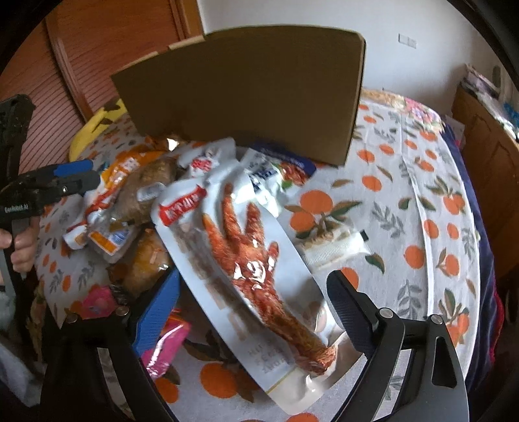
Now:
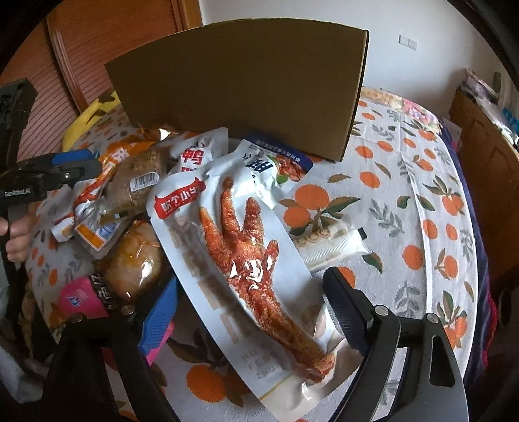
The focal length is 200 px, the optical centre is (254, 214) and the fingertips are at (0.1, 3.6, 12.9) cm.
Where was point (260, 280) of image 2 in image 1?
[263, 280]
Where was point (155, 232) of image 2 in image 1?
[161, 238]
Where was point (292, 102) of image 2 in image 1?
[295, 110]
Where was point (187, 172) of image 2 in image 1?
[189, 180]
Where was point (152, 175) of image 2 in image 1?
[158, 185]
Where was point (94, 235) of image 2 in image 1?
[107, 241]
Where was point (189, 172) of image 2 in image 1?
[191, 180]
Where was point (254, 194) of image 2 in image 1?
[254, 200]
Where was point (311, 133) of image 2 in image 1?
[314, 139]
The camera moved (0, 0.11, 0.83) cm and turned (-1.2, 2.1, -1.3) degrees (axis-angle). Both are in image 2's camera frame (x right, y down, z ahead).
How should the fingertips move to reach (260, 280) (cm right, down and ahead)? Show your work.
Same point in image 1: (263, 280)
Lens distortion: small
Corrected for the turn = (263, 280) rotated by (1.2, -2.1, 1.3) degrees = (254, 275)
Parallax in x = 254 - 260 = -6 px, too small to triangulate
Depth by eye ~ 9.7 cm
Right of the camera = (x - centre x) * depth / focal length = (260 - 254) * 9.7 / 200 = 0.3 cm
Down from the camera = (y - centre y) * depth / focal length = (280 - 214) * 9.7 / 200 = 3.2 cm
From the fingertips = (right, down, depth) - fingertips = (0.3, 3.2, 9.7) - (0.1, 3.6, 12.9) = (0.2, -0.4, -3.2) cm
Between the fingers? maybe
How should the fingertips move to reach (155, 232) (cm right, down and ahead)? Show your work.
Same point in image 1: (161, 238)
Lens distortion: small
Corrected for the turn = (161, 238) rotated by (1.2, -2.1, 1.3) degrees = (152, 232)
Parallax in x = 152 - 155 = -3 px, too small to triangulate
Depth by eye ~ 11.4 cm
Right of the camera ~ -6.2 cm
Down from the camera ~ 1.1 cm
From the fingertips = (right, down, depth) - fingertips = (-6.2, 1.1, 11.4) - (0.1, 3.6, 12.9) = (-6.3, -2.5, -1.5) cm
Between the fingers? no
